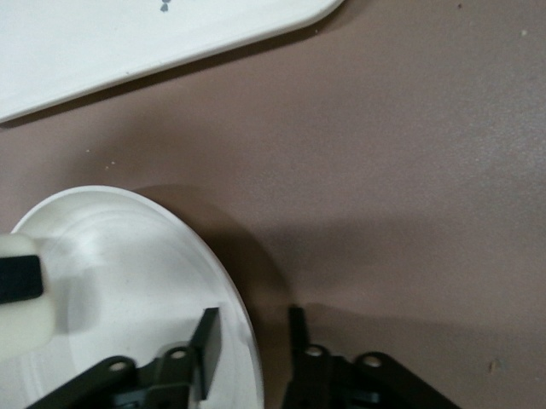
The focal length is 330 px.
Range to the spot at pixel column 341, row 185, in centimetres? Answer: 14.9 cm, roughly.
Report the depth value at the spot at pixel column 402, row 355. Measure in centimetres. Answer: The camera is 14.1 cm from the spot at pixel column 402, row 355.
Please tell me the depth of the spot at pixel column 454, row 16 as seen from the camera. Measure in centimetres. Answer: 13.2 cm, roughly.
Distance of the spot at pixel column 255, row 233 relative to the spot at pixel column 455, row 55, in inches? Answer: That's roughly 4.6 in.
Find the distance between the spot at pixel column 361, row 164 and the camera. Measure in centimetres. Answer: Its depth is about 14.6 cm.
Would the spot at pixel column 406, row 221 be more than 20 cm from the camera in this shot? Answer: No
